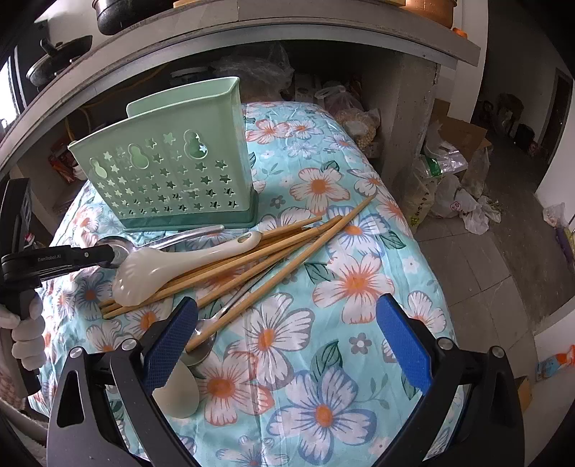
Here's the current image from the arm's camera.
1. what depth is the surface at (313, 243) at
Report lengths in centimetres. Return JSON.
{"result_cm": 20.9}
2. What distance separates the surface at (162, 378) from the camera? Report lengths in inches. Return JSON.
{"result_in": 2.5}
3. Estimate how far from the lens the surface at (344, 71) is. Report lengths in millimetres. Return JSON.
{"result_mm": 708}
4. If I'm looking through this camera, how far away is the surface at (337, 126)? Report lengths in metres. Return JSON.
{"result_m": 0.372}
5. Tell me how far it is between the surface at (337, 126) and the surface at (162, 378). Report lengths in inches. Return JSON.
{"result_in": 17.0}
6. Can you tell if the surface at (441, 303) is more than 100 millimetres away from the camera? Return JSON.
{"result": true}
